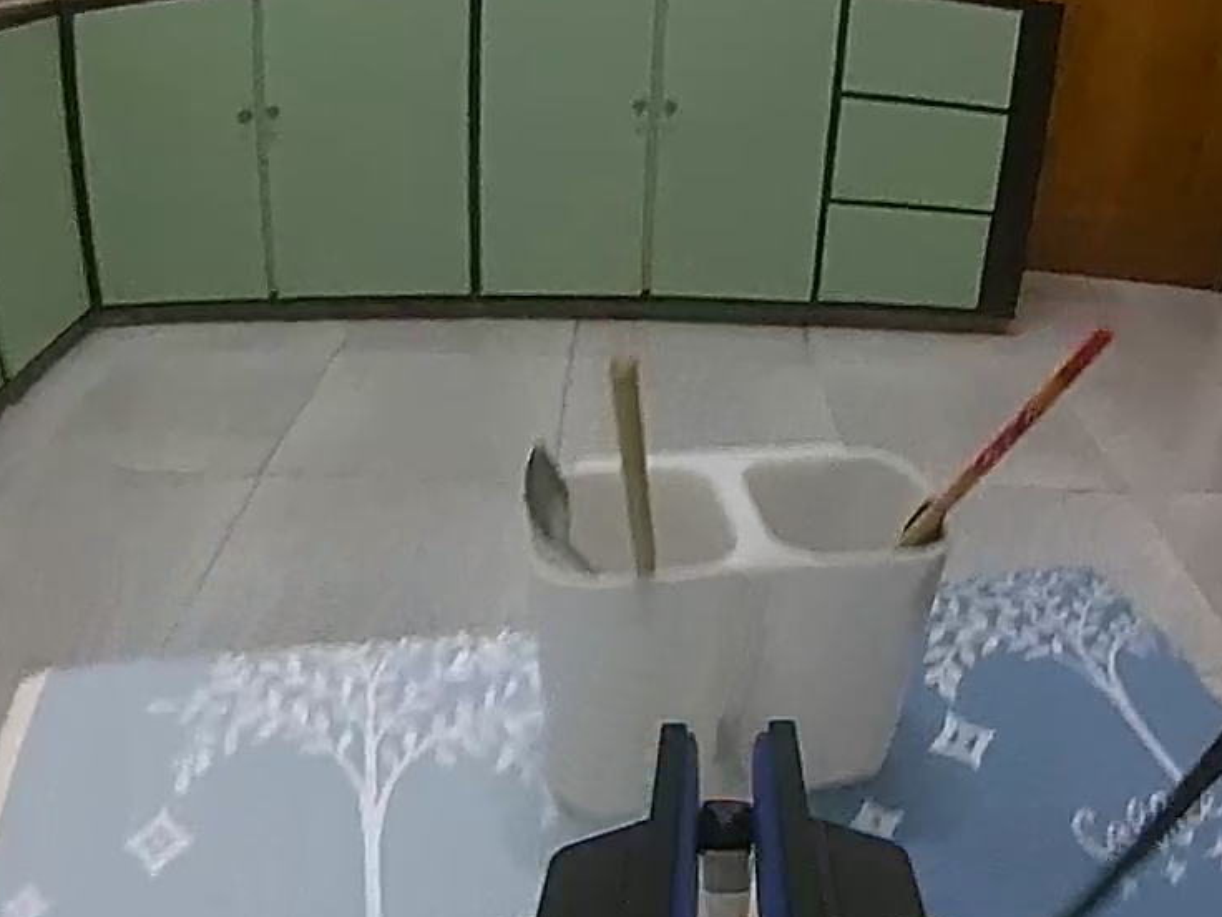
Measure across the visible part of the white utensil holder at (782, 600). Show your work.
Real size ~ 13.9 cm
Opposite edges: (538, 646), (928, 613)
Size in the image = sqrt((928 - 538)**2 + (646 - 613)**2) = 391 px
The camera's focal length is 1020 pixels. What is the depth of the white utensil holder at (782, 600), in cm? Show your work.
Depth = focal length * real size / size in the image = 1020 * 13.9 / 391 = 36.3 cm
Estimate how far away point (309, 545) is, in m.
1.39
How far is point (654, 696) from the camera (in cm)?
35.0
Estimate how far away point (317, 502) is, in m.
1.48
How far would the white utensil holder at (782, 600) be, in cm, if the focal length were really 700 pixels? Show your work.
Depth = focal length * real size / size in the image = 700 * 13.9 / 391 = 24.9 cm
